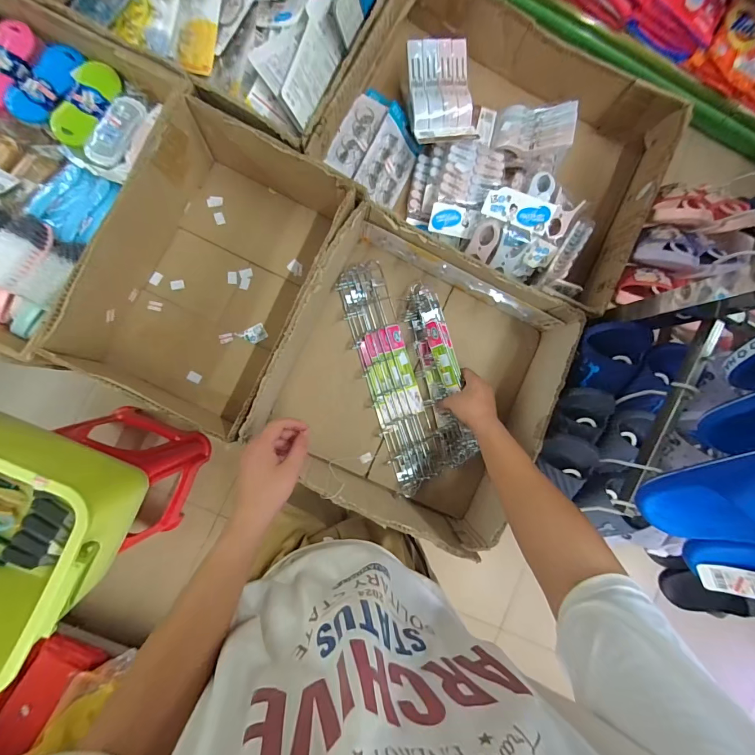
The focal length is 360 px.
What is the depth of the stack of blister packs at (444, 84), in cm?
66.8
